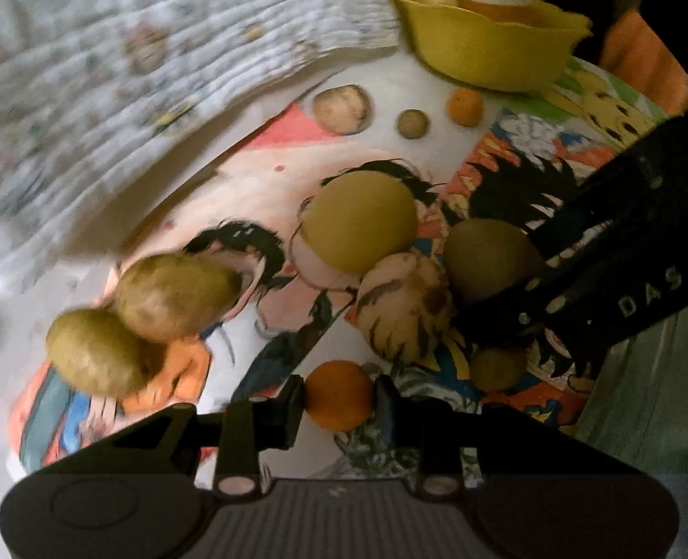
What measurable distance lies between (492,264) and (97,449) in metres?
0.159

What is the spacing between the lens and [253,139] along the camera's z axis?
26.2 cm

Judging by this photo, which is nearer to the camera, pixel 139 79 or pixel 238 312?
pixel 139 79

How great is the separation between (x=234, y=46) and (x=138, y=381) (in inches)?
8.49

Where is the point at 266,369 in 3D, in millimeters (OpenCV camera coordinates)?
(-42, 49, 181)

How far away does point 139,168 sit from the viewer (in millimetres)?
157

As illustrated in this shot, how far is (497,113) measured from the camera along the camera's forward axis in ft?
0.936

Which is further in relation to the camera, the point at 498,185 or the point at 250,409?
the point at 498,185

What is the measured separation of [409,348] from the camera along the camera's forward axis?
5.91 inches

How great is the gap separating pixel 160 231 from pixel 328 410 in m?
0.181

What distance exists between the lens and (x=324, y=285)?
20.7cm

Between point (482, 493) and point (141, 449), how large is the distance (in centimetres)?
7.6

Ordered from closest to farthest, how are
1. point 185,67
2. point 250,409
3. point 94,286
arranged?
point 250,409 < point 185,67 < point 94,286

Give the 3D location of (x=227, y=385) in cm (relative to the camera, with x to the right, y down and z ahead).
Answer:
(-6.4, 5.8, 17.7)

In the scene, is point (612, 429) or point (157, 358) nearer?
point (612, 429)

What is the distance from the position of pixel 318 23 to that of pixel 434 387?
0.272m

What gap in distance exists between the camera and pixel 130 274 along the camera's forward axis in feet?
0.538

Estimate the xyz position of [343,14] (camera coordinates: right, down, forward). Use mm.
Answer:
(1, -226, 232)

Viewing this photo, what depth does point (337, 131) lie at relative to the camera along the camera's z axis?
27.4cm

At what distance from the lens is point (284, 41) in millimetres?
210

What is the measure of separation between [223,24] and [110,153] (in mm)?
109

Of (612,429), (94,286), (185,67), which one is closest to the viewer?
(612,429)

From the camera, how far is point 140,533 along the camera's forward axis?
0.039 meters
